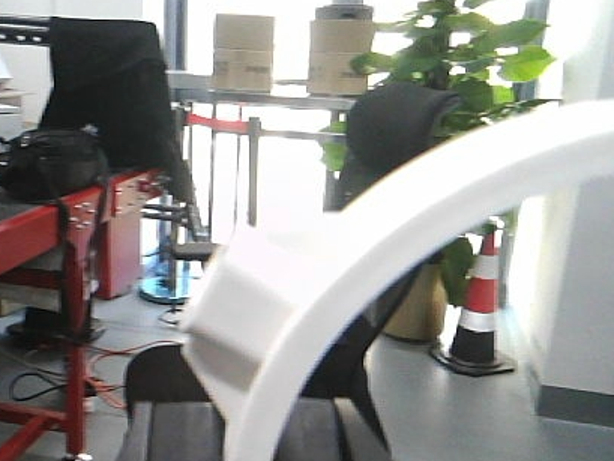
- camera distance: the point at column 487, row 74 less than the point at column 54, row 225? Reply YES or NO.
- NO
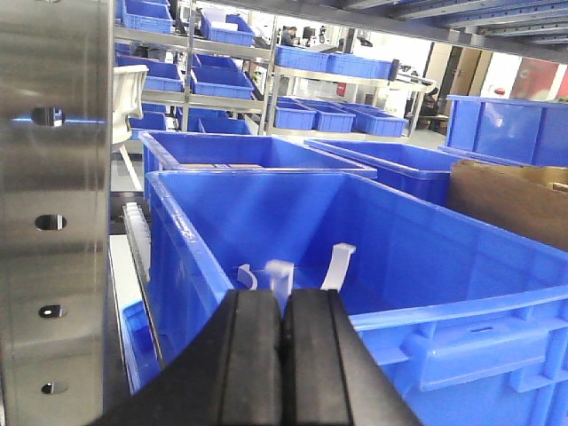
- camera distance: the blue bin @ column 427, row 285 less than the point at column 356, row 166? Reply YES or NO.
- YES
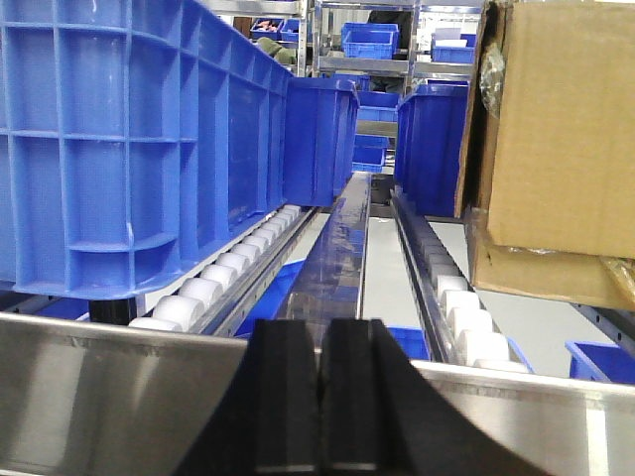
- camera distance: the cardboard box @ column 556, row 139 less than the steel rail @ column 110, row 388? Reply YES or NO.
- NO
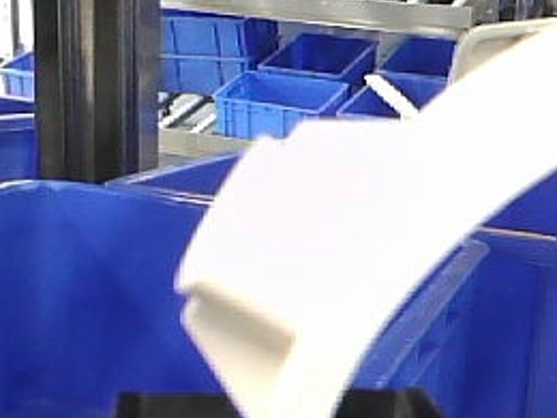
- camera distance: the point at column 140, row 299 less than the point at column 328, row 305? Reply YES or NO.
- NO
